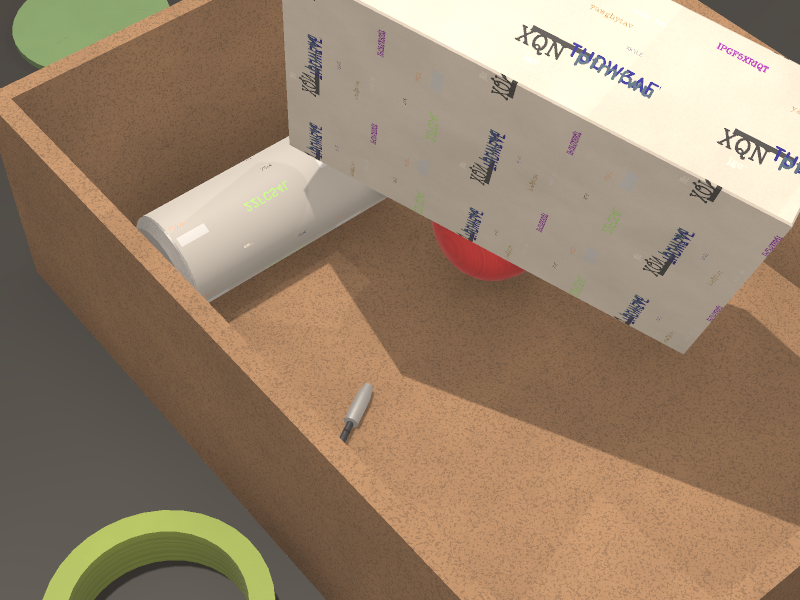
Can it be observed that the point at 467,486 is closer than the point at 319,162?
Yes

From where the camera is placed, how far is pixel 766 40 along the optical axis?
2.861 feet

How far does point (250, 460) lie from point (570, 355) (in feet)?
0.59

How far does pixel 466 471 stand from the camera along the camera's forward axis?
0.67 meters

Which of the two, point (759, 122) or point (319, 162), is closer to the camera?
point (759, 122)

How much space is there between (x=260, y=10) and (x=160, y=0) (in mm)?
183

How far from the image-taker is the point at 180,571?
2.112 ft

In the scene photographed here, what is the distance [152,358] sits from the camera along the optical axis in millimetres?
663

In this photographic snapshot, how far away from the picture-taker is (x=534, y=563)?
0.64 metres

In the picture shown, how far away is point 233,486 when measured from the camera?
2.172 feet

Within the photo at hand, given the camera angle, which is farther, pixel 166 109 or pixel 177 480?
pixel 166 109

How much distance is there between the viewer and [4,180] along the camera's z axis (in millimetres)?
806

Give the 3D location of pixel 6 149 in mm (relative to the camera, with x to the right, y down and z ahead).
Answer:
(-184, -70, 684)

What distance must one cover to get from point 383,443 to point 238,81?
0.691 ft

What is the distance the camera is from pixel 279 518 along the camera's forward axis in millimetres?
628

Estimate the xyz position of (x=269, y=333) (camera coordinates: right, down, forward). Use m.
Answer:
(-0.065, 0.017, 0.727)

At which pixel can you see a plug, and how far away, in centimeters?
[356, 410], 68.7 centimeters

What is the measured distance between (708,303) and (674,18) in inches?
5.18
